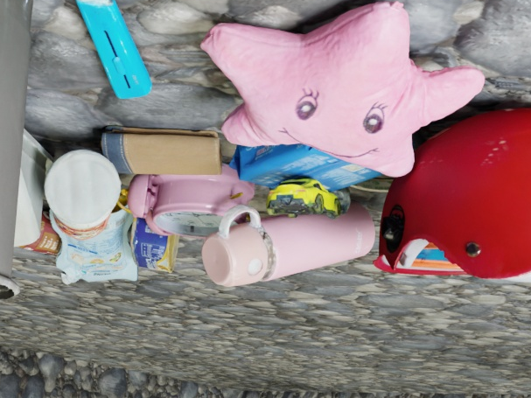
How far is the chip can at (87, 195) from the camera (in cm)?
85.5
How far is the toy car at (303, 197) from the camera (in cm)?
71.4
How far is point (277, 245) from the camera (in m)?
0.82
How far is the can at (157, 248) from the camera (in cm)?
102.0
